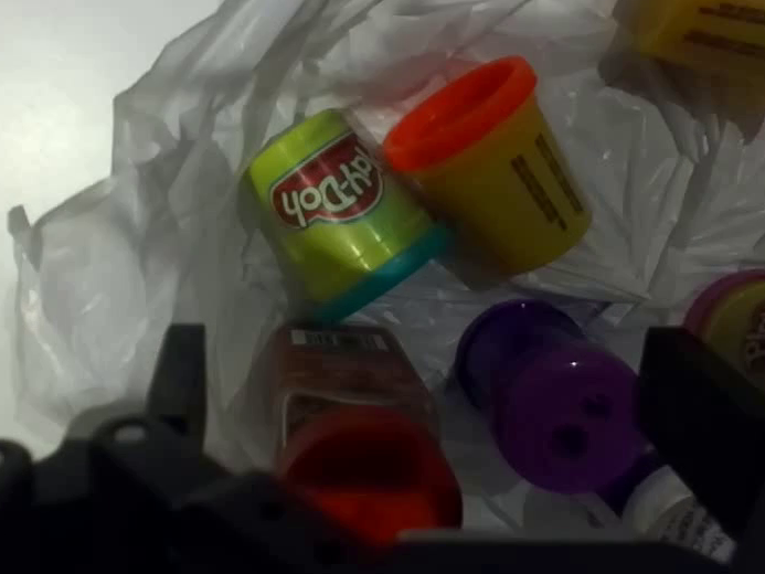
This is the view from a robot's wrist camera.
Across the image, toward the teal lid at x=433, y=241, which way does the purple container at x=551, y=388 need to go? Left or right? left
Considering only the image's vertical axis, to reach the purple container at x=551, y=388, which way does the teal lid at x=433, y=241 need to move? down
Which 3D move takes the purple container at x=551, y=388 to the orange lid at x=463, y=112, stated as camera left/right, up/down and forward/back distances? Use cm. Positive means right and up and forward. [-2.2, 8.2, 1.6]
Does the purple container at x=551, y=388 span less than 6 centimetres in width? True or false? True
